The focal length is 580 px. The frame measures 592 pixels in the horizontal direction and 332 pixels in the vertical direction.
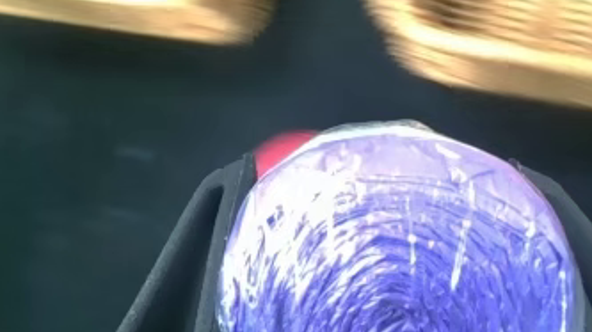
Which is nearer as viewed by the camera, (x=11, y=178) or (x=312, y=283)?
(x=312, y=283)

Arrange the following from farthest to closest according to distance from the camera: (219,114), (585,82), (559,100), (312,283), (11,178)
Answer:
(11,178) → (219,114) → (559,100) → (585,82) → (312,283)

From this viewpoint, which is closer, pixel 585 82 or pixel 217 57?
pixel 585 82

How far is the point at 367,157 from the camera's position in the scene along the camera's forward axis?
0.292 ft

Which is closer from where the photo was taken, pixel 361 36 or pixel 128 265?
pixel 361 36

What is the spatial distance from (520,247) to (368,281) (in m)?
0.022

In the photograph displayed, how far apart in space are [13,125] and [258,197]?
0.342 meters

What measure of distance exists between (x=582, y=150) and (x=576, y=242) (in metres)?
0.208

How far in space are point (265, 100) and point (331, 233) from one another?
0.256m

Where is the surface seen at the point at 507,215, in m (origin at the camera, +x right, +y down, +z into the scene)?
(0.030, 0.007, 0.080)

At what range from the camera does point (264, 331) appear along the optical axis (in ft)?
0.268

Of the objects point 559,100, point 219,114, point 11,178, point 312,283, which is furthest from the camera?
point 11,178

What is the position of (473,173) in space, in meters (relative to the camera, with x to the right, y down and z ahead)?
(0.026, 0.001, 0.084)

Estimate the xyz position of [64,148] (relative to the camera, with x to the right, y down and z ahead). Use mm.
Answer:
(-143, -10, 371)

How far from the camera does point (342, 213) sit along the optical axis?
0.273 feet

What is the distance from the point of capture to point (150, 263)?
34.7 centimetres

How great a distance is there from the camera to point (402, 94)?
1.013ft

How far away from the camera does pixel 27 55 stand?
0.385m

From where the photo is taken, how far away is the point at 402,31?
24.5 centimetres

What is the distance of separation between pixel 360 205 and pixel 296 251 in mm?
11

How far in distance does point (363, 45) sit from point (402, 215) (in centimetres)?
24.9

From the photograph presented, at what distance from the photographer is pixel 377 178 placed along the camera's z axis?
85 mm

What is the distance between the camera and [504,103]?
0.292m
